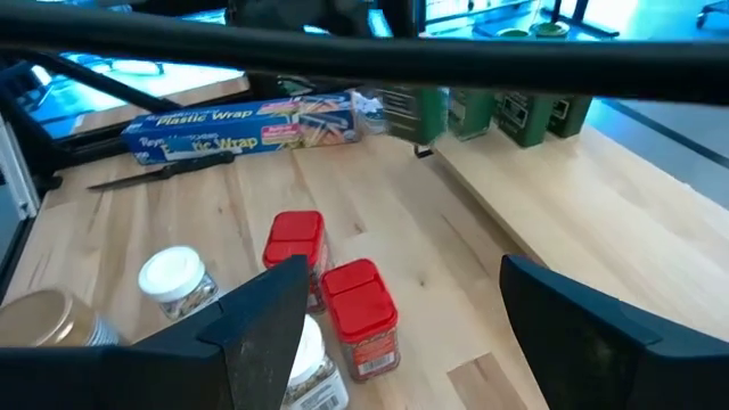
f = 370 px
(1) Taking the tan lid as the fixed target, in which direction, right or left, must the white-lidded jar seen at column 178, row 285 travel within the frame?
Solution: left
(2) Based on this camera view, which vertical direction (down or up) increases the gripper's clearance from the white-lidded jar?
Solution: up
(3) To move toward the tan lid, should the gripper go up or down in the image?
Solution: down
